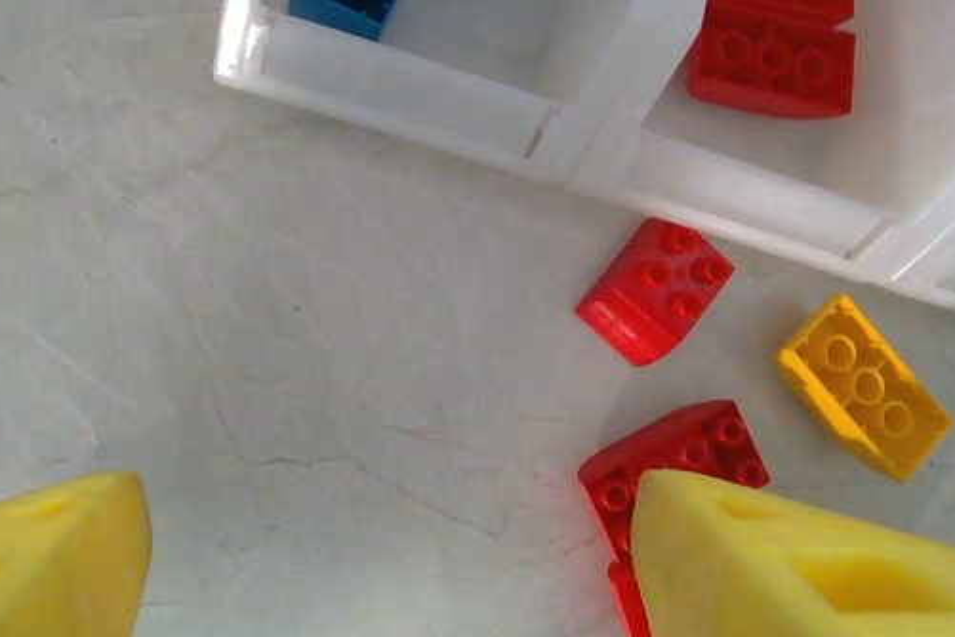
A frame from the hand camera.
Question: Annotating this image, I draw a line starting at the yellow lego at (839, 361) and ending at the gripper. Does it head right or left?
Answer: left

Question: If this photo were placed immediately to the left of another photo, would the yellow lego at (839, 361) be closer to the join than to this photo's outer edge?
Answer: yes

